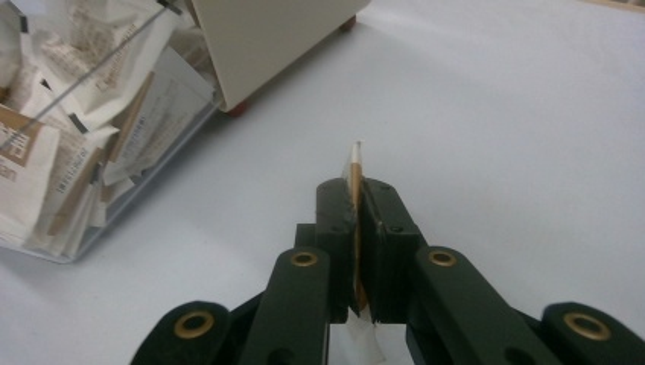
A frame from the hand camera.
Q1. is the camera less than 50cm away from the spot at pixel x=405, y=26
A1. yes

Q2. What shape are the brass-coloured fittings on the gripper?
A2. Round rings

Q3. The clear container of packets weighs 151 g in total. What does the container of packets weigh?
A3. 151 g

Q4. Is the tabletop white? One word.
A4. Yes

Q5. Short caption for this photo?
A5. Gripper holding a thin packet

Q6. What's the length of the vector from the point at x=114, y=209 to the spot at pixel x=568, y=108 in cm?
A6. about 26.7cm

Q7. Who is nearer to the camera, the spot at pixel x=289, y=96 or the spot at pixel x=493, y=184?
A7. the spot at pixel x=493, y=184

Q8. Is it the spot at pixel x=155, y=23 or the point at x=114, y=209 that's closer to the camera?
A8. the spot at pixel x=155, y=23

